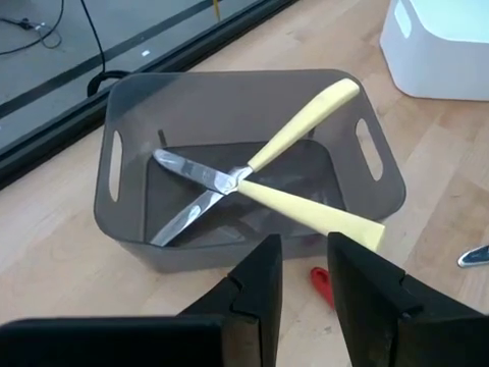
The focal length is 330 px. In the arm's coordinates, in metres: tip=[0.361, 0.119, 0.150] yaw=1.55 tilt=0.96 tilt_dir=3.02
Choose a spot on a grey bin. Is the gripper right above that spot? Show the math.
Grey bin: at (131, 220)
Spot straight below the gripper: (255, 336)
Error right in the picture: about -0.099 m
Error up in the picture: about 0.074 m
Picture right, in the arm's axes = (cos(yaw), sin(yaw)) = (cos(1.55), sin(1.55)) = (0.021, 1.000)
Picture up, in the arm's axes = (-sin(yaw), cos(yaw)) = (-1.000, 0.021)
Move = error right * picture right + error up * picture up = -0.099 * (0.021, 1.000) + 0.074 * (-1.000, 0.021) = (-0.076, -0.097) m
Target = tip + move = (0.361, 0.119) + (-0.076, -0.097) = (0.285, 0.022) m
Length of the move = sqrt((-0.076)^2 + (-0.097)^2) = 0.123 m
Lined up (within 0.02 m)? 0.123 >= 0.02, so no
